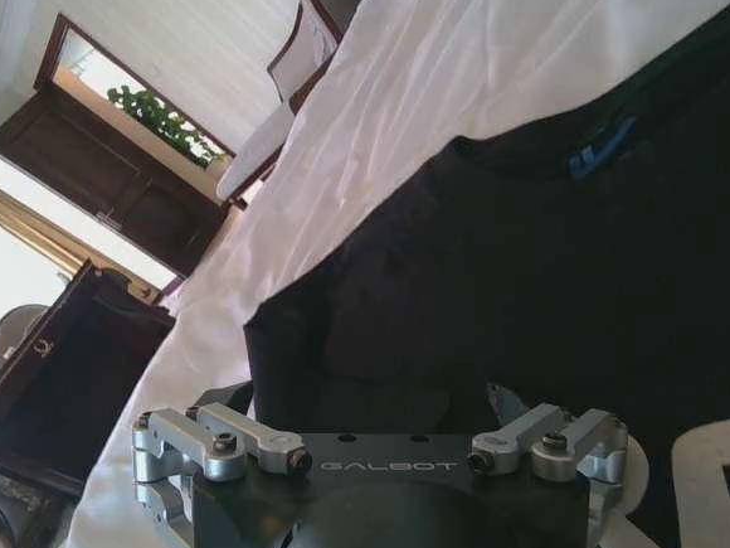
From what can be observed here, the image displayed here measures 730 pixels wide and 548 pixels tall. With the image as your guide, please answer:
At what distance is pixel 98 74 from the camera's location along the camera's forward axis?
166.58 inches

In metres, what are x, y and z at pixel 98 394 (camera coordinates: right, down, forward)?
(-1.617, 0.736, 2.916)

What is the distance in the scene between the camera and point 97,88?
4.38 m

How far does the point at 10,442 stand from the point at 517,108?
296.9 centimetres

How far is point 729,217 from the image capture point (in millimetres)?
171

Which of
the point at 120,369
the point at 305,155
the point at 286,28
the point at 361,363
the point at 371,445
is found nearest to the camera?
the point at 371,445

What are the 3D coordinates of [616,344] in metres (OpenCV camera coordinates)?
(0.088, 0.025, 0.176)

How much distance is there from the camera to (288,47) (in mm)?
3442

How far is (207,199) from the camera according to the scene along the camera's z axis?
193.36 inches

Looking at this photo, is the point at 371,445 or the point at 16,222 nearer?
the point at 371,445

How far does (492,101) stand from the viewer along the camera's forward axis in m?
0.34

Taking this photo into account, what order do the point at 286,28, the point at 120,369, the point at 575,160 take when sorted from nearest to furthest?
the point at 575,160
the point at 120,369
the point at 286,28

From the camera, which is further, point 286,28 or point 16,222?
point 16,222

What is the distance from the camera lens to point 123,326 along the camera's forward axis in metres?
3.19

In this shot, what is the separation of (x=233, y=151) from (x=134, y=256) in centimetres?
134.3

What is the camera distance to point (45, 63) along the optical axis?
13.196 feet

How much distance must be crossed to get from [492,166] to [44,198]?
4.83m

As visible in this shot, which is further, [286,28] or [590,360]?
[286,28]

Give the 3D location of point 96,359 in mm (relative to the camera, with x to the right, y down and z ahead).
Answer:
(-1662, 531, 2972)

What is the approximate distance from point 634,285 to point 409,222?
14.6 cm

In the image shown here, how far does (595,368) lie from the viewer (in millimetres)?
176

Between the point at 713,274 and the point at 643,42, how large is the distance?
0.15 meters

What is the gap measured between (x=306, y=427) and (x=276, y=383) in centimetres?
3.9
